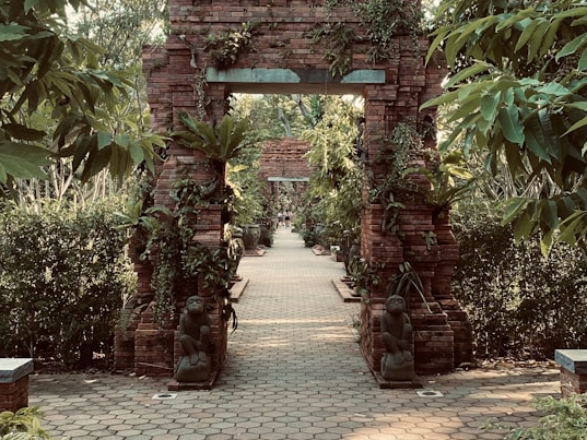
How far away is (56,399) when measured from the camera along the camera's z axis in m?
7.49

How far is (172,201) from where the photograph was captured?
8.35 meters

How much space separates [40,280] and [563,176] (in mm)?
7345

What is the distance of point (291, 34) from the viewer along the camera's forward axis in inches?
327

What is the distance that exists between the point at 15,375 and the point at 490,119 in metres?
5.33

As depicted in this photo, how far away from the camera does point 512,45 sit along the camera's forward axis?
3.28 metres

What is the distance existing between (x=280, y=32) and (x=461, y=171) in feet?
9.38

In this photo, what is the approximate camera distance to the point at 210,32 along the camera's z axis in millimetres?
8228

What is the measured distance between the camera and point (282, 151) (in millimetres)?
32546

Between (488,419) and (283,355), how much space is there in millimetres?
3561

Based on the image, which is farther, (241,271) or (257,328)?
(241,271)

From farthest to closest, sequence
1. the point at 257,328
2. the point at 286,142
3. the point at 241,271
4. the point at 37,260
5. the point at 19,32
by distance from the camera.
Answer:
the point at 286,142
the point at 241,271
the point at 257,328
the point at 37,260
the point at 19,32

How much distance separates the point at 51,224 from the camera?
871 cm

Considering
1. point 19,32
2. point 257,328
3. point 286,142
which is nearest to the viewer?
point 19,32

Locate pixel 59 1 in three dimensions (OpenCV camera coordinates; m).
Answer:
(-0.97, -0.91, 2.83)

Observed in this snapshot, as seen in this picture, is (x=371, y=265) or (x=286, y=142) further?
(x=286, y=142)

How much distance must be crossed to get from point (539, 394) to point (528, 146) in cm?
572

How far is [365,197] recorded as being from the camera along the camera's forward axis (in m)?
8.77

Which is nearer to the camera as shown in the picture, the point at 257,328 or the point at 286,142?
the point at 257,328

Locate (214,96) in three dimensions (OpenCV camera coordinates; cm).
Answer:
(-96, -150, 835)

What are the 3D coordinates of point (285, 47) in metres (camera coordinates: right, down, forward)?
(-0.09, -2.09, 8.29)

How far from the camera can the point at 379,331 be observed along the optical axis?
27.9 feet

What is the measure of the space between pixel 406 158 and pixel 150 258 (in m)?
3.30
